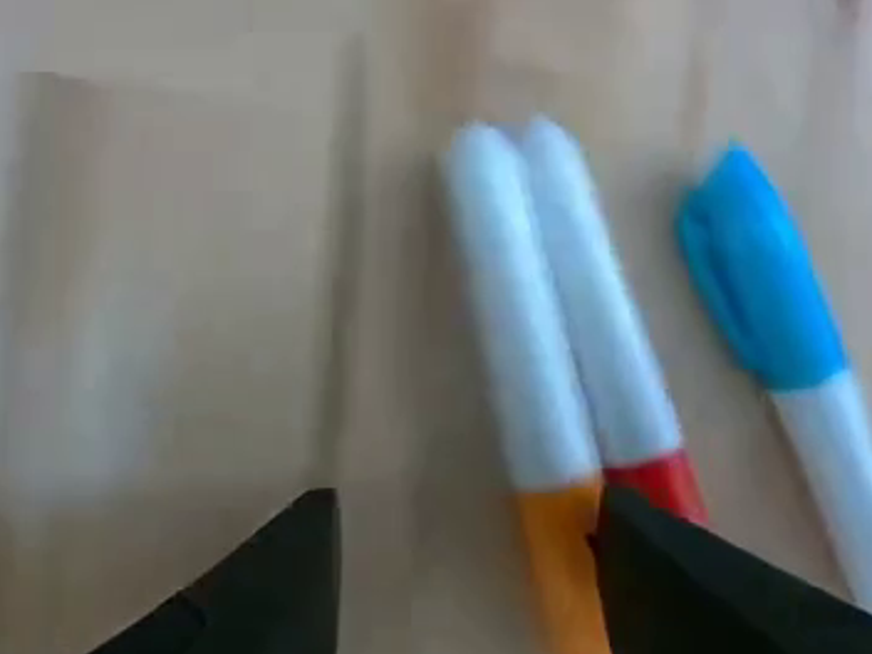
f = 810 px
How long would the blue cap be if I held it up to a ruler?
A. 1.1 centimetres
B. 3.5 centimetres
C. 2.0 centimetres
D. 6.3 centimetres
B
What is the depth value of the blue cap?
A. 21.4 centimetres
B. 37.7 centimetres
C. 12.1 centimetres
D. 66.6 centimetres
C
